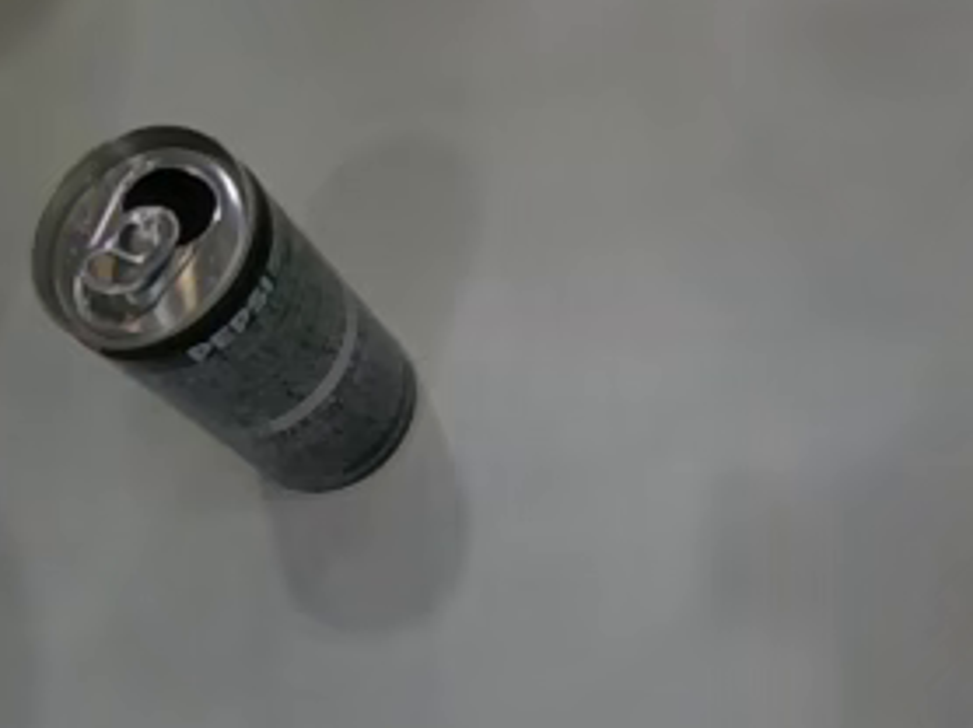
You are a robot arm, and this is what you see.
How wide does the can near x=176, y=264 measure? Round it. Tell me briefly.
In reality, the can near x=176, y=264 is 0.05 m wide.
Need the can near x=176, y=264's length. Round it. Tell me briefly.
The estimated length of the can near x=176, y=264 is 0.11 m.
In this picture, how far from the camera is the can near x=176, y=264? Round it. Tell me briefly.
Relative to the camera, the can near x=176, y=264 sits at a depth of 0.29 m.
